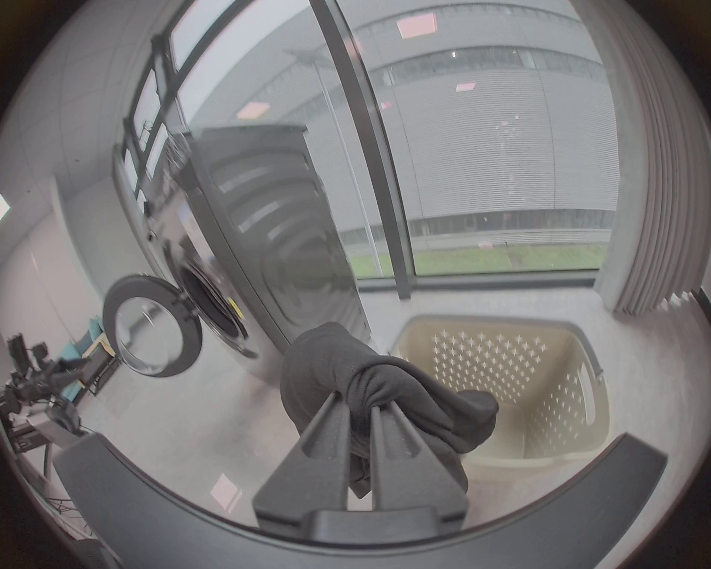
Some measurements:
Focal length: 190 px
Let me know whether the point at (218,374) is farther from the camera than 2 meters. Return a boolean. false
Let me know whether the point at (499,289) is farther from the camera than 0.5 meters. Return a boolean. true
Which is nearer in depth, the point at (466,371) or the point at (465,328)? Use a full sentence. Of the point at (466,371) and the point at (465,328), nearest the camera position is the point at (465,328).
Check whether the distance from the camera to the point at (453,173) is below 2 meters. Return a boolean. true
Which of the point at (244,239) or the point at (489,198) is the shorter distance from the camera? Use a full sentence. Between the point at (489,198) and the point at (244,239), the nearer to the camera turns out to be the point at (244,239).
